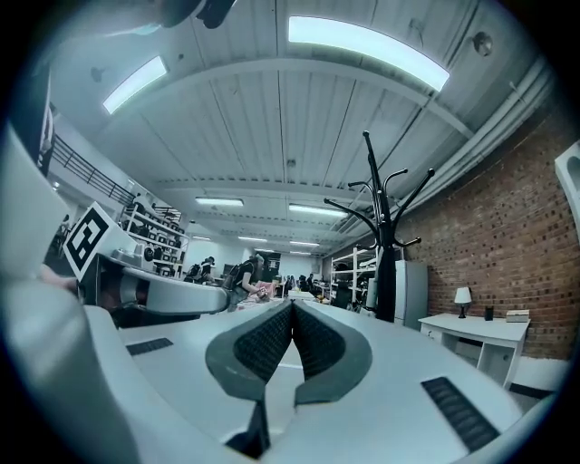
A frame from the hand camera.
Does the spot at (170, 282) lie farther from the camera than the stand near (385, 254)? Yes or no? no
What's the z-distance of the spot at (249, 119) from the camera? Around 137.5 cm.
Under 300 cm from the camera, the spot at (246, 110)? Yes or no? yes
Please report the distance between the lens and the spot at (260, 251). Close to 500.3 cm.
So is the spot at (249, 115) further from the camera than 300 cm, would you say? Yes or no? no
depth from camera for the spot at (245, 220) Maybe 415.7 cm.
